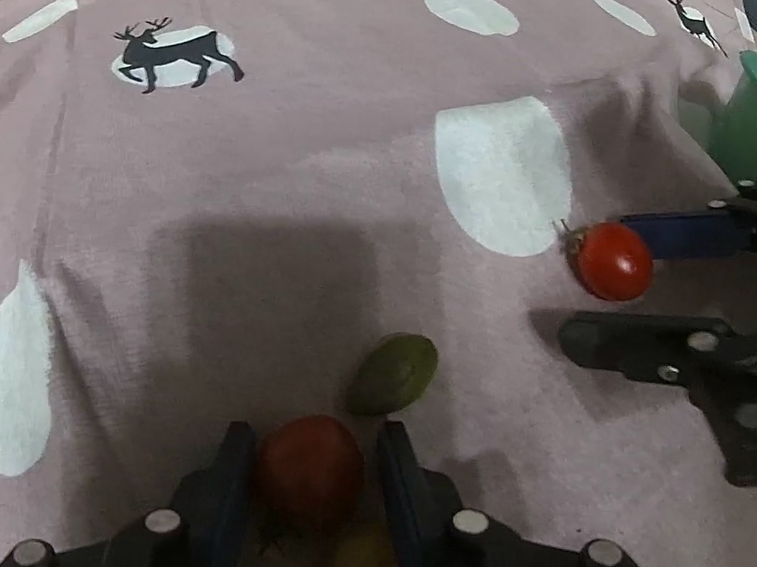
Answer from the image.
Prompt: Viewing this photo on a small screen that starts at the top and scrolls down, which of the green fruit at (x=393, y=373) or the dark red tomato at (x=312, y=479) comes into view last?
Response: The dark red tomato

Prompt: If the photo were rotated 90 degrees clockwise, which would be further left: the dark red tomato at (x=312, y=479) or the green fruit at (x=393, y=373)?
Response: The dark red tomato

